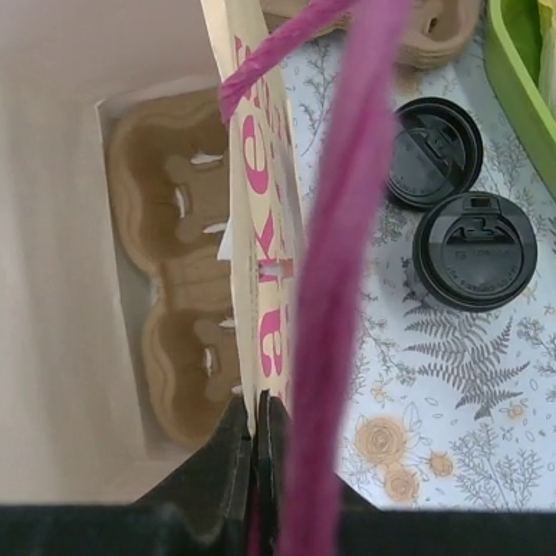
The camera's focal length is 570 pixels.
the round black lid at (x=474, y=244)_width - 8.7 cm.
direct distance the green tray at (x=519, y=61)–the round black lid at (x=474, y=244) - 16.6 cm.
